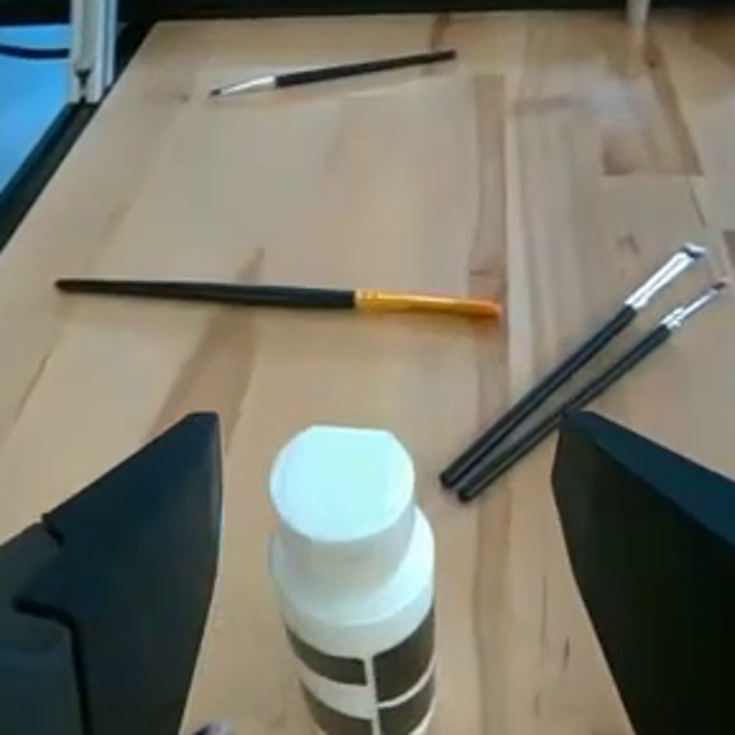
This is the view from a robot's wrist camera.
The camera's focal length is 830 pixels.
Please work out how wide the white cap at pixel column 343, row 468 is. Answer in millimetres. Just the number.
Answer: 25
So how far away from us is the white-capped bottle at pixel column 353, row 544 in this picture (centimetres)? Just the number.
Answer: 14.3
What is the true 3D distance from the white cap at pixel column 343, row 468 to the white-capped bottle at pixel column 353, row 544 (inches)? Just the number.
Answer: 0.6
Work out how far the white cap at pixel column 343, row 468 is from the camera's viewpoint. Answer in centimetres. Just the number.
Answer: 15.2
